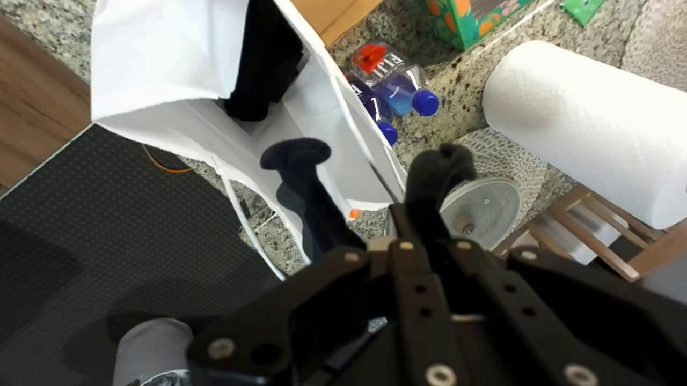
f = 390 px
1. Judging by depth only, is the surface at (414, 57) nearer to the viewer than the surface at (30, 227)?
Yes.
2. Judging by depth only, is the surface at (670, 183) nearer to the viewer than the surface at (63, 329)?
Yes.
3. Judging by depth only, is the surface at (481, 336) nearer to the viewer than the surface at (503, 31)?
Yes.
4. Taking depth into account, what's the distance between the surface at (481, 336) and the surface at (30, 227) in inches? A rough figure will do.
70 inches.
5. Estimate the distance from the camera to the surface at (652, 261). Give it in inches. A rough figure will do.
49 inches.
